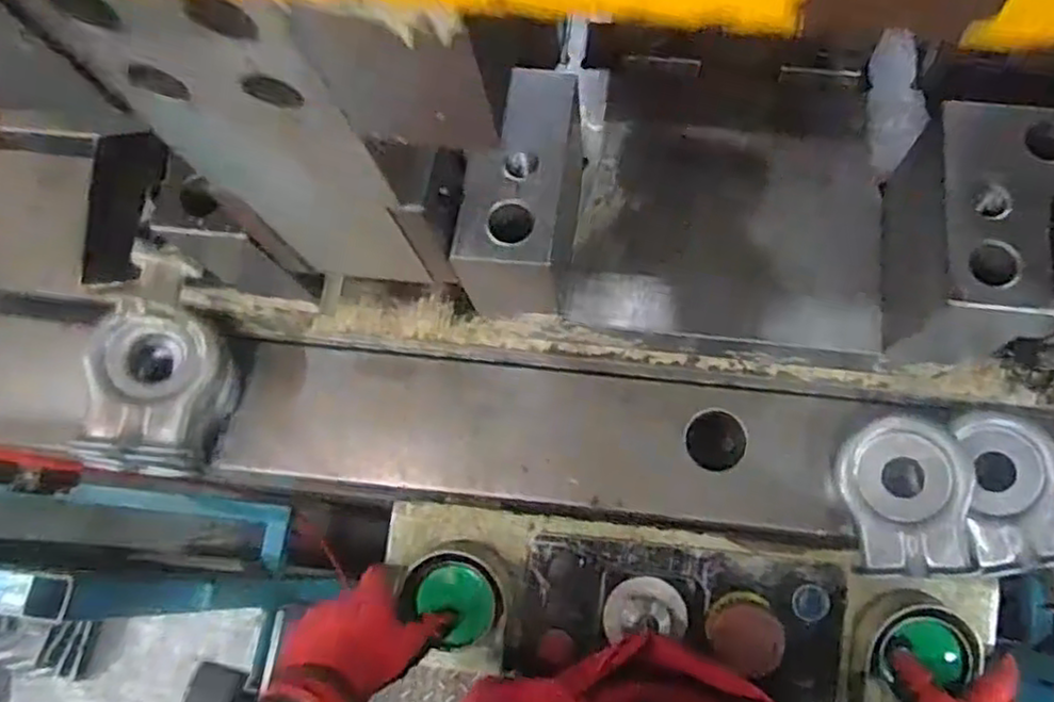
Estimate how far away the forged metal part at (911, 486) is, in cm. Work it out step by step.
Opposite edges: (902, 415), (902, 573)
True span ~ 12.5 cm
Apparent span = 573 - 415 = 158 px
Focal length ~ 720 px
Distance = focal length * true span / apparent span = 720 * 12.5 / 158 = 57.0 cm
